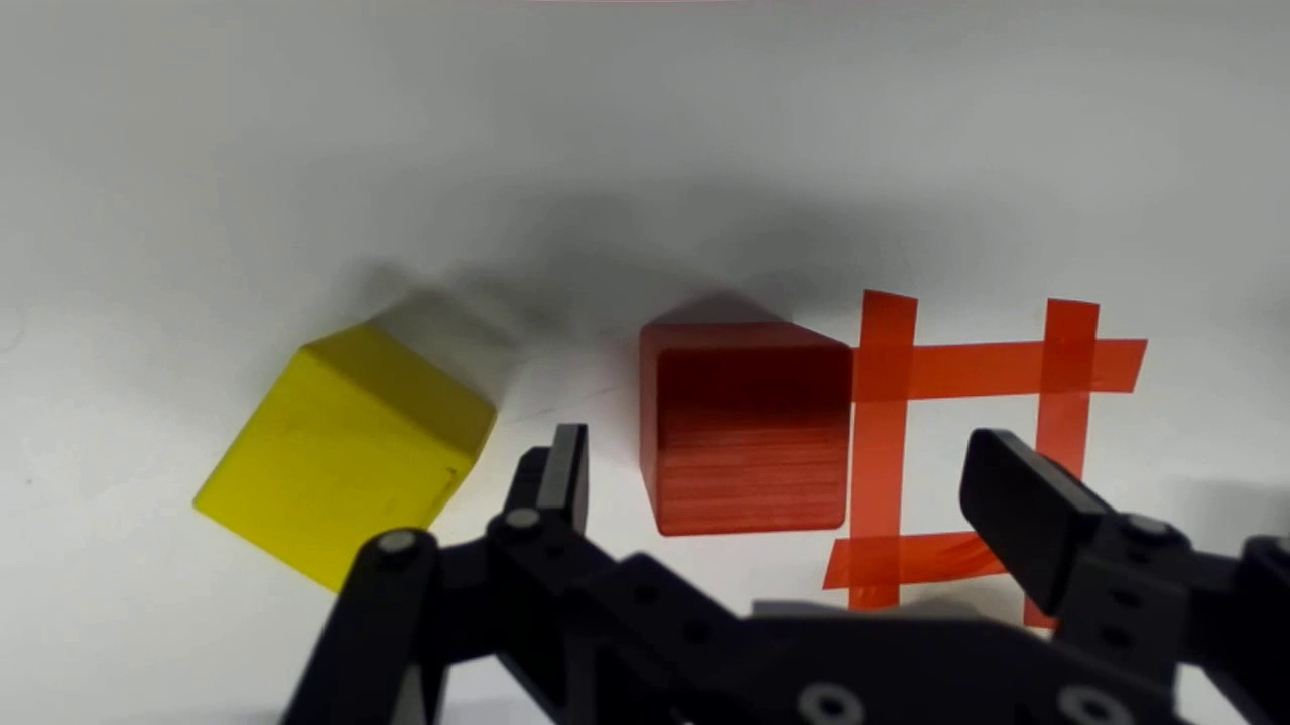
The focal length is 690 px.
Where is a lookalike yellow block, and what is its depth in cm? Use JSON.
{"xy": [351, 456], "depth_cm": 16.5}
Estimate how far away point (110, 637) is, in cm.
21.8
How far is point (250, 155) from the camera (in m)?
0.20
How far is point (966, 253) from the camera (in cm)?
22.2
